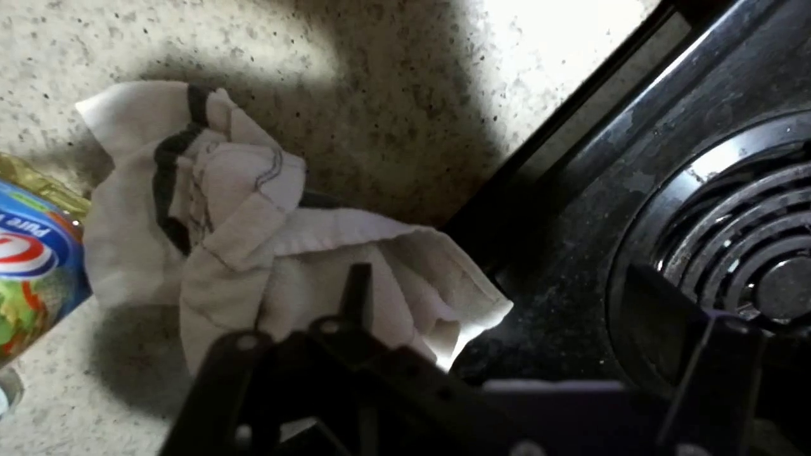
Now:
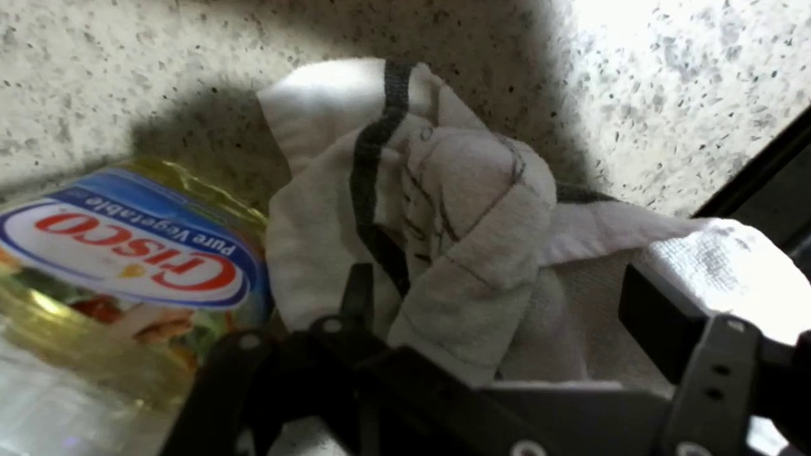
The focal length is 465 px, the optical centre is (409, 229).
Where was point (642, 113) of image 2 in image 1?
[400, 140]
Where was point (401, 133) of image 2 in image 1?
[196, 145]
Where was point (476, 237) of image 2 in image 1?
[222, 231]
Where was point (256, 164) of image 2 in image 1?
[86, 160]
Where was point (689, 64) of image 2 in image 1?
[432, 106]
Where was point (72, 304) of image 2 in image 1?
out of view
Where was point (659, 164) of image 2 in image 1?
[416, 181]
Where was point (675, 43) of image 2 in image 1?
[421, 89]
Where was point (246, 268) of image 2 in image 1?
[56, 247]
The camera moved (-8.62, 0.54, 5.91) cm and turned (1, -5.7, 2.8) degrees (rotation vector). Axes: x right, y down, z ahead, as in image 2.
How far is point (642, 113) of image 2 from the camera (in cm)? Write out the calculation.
Same point in image 1: (400, 140)
Lens distortion: small
Corrected for the turn = (400, 140) rotated by (-1, 5.7, -2.8) degrees = (442, 148)
Shift in x = 442 - 642 = -200 px
Pixels from centre = 442 - 409 = 33 px
Depth = (focal length * move right - pixels from centre * move ahead) / shift = (465 * (-8.62) - 33 * 5.91) / (-200) = (-4008.3 - 195.03) / (-200) = -4203.33 / (-200) = 21.0 cm
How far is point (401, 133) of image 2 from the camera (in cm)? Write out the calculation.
Same point in image 1: (196, 145)
Lens distortion: small
Corrected for the turn = (196, 145) rotated by (-1, 5.7, -2.8) degrees = (247, 165)
Shift in x = 247 - 401 = -154 px
Pixels from centre = 247 - 409 = -162 px
Depth = (focal length * move right - pixels from centre * move ahead) / shift = (465 * (-8.62) - (-162) * 5.91) / (-154) = (-4008.3 - (-957.42)) / (-154) = -3050.88 / (-154) = 19.8 cm
